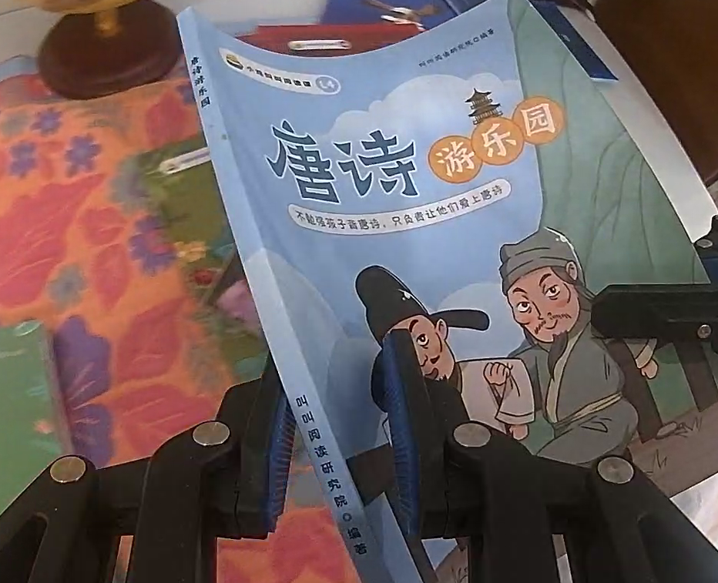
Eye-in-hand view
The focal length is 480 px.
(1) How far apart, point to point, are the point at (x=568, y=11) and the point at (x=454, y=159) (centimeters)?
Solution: Around 62.7 centimeters.
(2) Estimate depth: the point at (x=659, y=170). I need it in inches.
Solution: Approximately 19.5 inches.
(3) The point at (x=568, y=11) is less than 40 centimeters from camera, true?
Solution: No
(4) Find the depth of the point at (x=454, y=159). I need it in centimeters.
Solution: Estimated at 17.0 centimeters.
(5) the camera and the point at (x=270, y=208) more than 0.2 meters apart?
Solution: No
